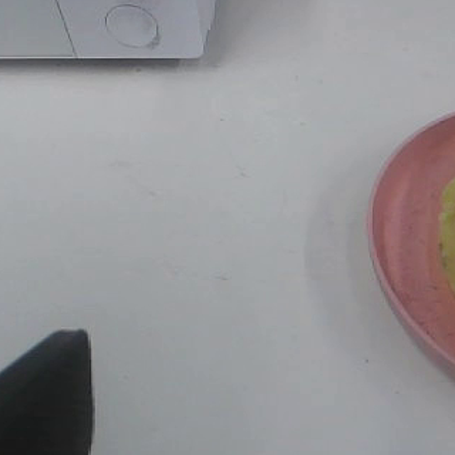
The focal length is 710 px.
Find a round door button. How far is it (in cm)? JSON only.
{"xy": [131, 24], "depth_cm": 49.4}
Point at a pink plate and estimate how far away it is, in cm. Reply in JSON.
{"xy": [411, 181], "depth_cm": 44.9}
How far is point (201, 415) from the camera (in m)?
0.368
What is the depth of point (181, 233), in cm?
44.1
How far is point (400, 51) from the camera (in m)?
0.548
